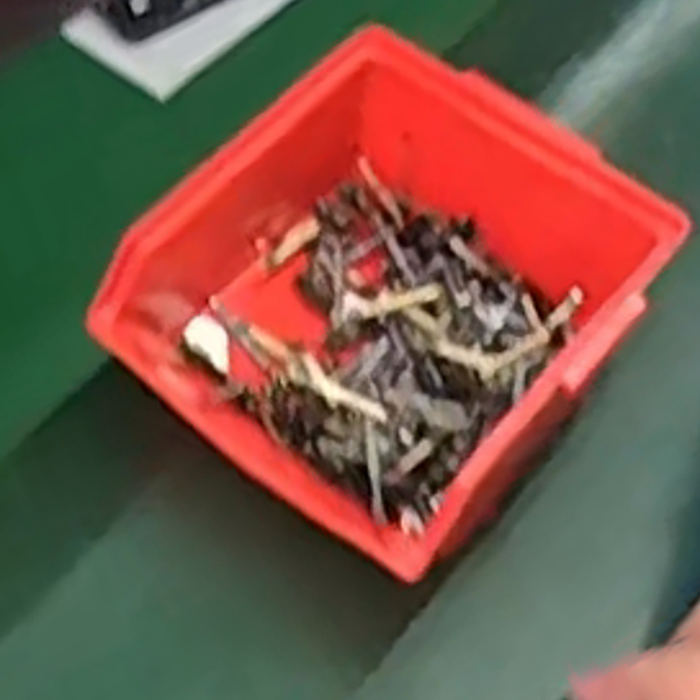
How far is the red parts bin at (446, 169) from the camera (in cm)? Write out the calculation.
Edges: (526, 100), (249, 479)
True size ≈ 14.2 cm
Size in the image = √((526 - 249)² + (479 - 100)²) = 469 px
Focal length ≈ 1530 px
Depth = focal length × true size / size in the image = 1530 × 14.2 / 469 = 46.3 cm
